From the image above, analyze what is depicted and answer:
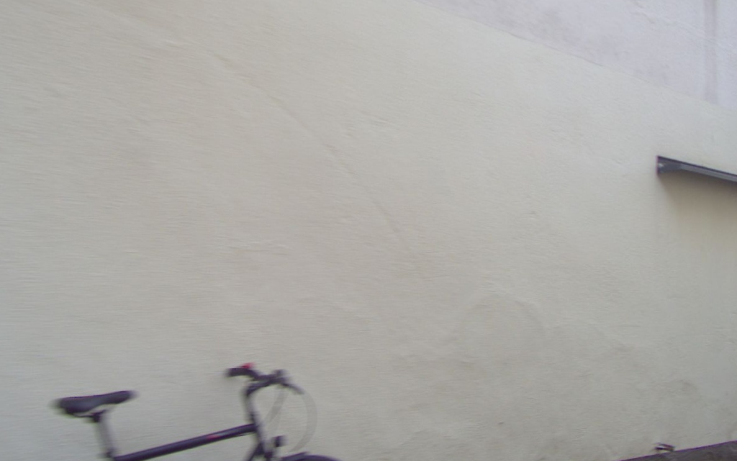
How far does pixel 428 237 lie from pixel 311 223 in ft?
2.48

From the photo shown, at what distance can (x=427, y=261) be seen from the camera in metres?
3.43

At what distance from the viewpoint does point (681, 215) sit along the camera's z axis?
4972mm

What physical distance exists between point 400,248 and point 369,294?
31 centimetres

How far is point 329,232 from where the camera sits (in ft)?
10.1

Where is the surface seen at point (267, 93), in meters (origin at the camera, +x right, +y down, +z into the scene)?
(-0.48, -0.61, 2.88)

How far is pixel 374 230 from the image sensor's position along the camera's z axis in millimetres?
3219

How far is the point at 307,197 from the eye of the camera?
3003 mm

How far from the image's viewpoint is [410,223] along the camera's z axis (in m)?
3.34

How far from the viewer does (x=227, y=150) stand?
273 cm

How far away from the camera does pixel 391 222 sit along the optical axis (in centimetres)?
326

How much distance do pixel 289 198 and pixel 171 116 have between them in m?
0.66

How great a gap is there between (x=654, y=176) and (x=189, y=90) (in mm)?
3586

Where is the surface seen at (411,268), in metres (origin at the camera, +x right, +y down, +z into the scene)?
(0.23, 0.20, 3.36)

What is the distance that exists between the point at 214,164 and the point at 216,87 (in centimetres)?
33

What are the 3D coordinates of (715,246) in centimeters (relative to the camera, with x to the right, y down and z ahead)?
(277, 14, 526)

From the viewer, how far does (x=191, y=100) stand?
265cm

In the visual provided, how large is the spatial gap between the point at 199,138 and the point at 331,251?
0.85 meters
